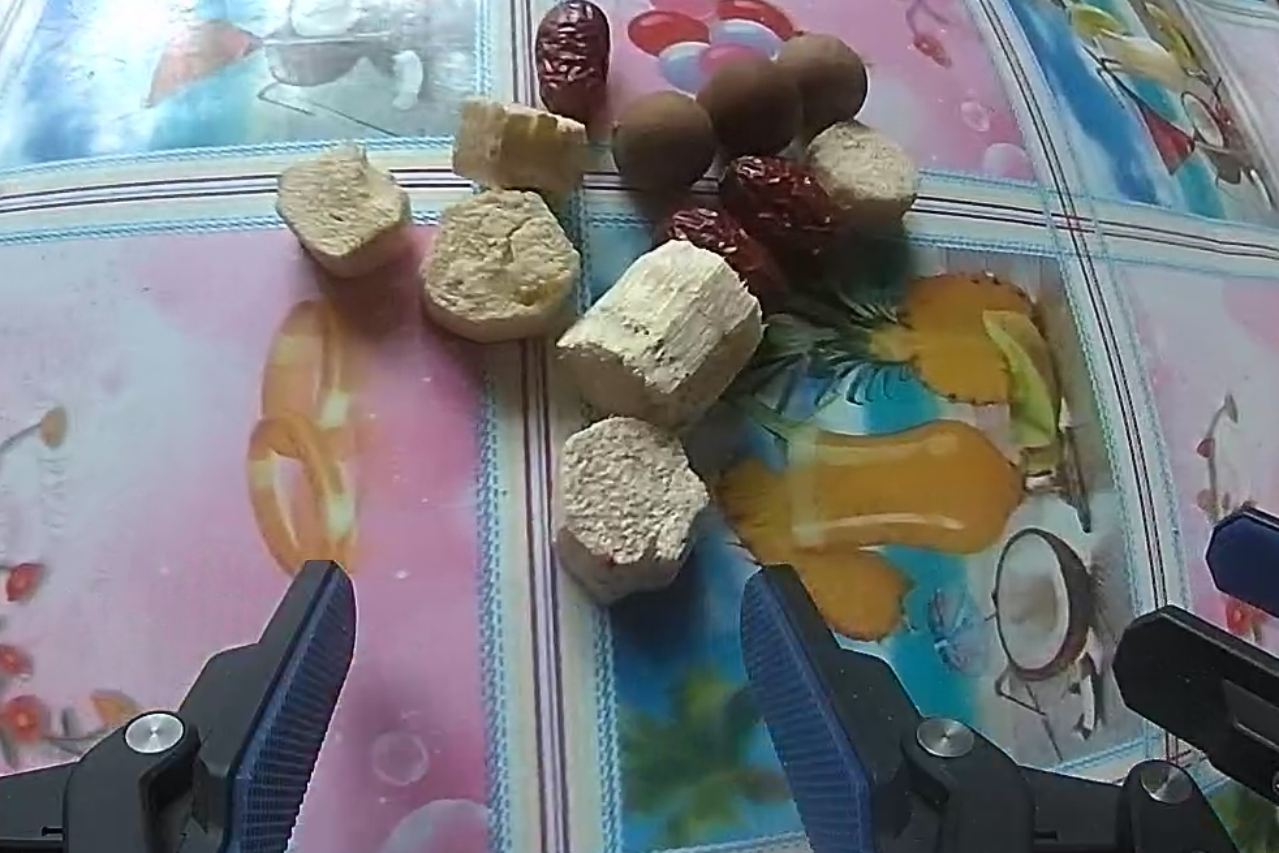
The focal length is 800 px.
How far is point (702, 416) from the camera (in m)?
0.141
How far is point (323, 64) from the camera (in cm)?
17.5
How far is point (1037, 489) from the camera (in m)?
0.157
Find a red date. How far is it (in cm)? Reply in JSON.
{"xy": [696, 223], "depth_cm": 15.0}
